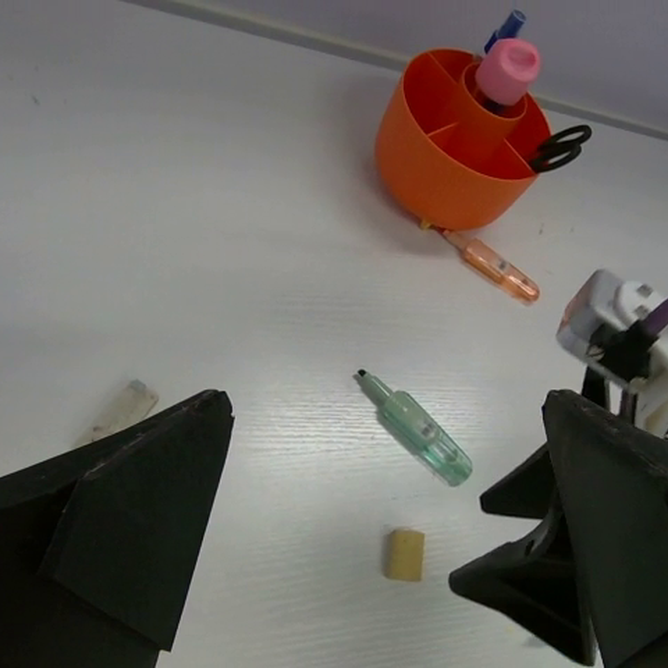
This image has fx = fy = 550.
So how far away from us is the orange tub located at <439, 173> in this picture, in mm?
Around 438 millimeters.

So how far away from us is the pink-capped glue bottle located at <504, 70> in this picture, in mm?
Around 410 millimeters.

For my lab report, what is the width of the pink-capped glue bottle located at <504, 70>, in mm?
The pink-capped glue bottle located at <504, 70>: about 41 millimeters.

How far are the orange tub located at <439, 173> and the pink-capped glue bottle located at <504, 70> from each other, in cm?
9.0 centimeters or so.

